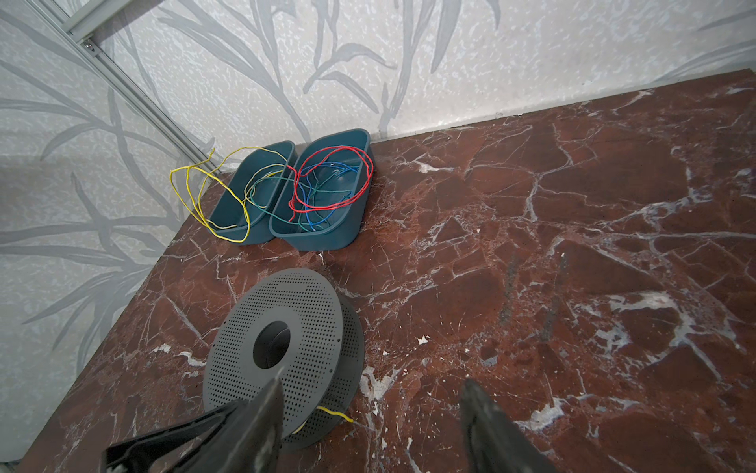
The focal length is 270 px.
How far should I advance the hand so its fingertips are level with the grey spool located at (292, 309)? Tell me briefly.
About 21.1 cm.
In the left-right direction, how far is the grey spool from the fingers? Tell me briefly.
That's 9.5 cm left.
